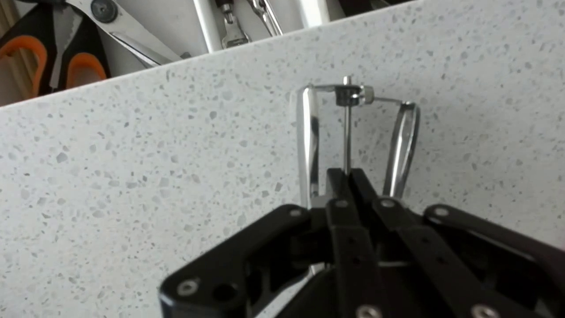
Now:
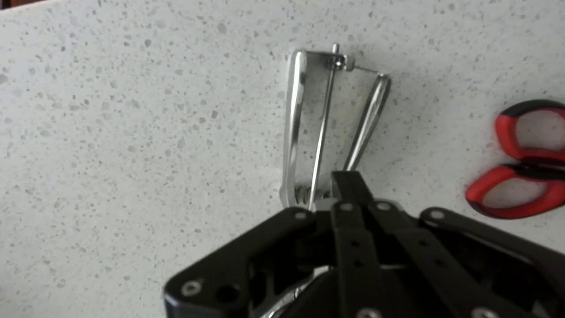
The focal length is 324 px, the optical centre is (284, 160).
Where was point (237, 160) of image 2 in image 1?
hidden
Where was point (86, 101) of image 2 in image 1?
[144, 178]
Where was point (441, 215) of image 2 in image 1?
on the gripper
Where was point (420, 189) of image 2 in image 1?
hidden
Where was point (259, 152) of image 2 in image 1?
hidden
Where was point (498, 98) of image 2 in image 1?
out of view
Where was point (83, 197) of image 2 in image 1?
[130, 284]
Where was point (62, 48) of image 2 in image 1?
[125, 125]
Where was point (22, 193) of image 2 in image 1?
[65, 282]
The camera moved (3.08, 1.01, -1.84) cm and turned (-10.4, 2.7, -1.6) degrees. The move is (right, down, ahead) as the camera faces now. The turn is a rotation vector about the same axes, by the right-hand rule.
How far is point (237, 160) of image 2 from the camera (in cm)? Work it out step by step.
Match in image 1: hidden, so can't triangulate
Depth by eye ~ 20.9 cm
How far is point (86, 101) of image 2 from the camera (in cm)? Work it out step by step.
Match in image 1: (144, 178)
Lens distortion: small
With the camera's turn undone = (144, 178) rotated by (10.4, -2.7, 1.6) degrees = (125, 114)
Disparity in x = 125 - 86 = 39 px
Pixels from centre = 125 - 284 = -159 px
Depth = (focal length * move right - pixels from centre * move ahead) / disparity = (324 * 3.08 - (-159) * (-1.84)) / 39 = (997.92 - 292.56) / 39 = 705.36 / 39 = 18.1 cm
